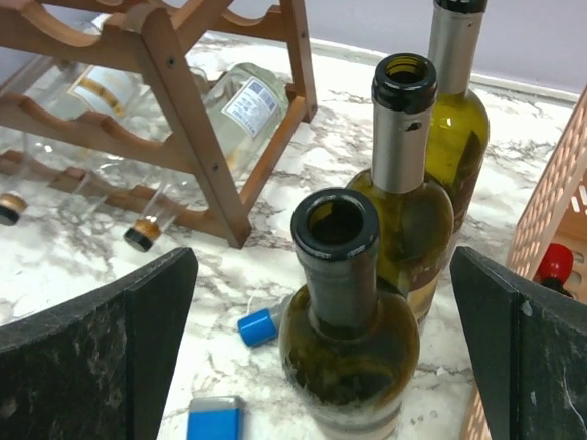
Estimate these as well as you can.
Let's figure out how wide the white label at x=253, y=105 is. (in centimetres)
From the image, the width of the white label at x=253, y=105 is estimated at 4.5cm.
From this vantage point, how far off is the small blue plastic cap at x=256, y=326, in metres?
The small blue plastic cap at x=256, y=326 has a depth from the camera of 0.394m.
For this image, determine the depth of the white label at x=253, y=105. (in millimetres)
The estimated depth of the white label at x=253, y=105 from the camera is 502mm.
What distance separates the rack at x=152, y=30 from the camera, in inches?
In this image, the depth of the rack at x=152, y=30 is roughly 10.7in.
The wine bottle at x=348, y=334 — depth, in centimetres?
In camera coordinates, the wine bottle at x=348, y=334 has a depth of 18.8cm.
